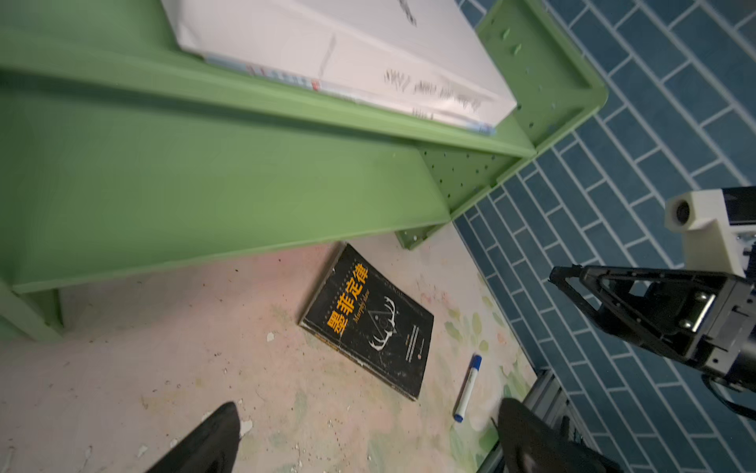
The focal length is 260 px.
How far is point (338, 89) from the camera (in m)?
0.144
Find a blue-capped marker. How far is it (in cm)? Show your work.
Location: (476, 358)
Endpoints: (457, 421), (478, 354)
Apparent size = sqrt((478 - 457)^2 + (421 - 354)^2) = 70 px
True size: about 13.4 cm
Depth = focal length * true size / apparent size = 260 * 13.4 / 70 = 49.8 cm
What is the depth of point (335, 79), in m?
0.138
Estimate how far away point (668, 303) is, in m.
0.190
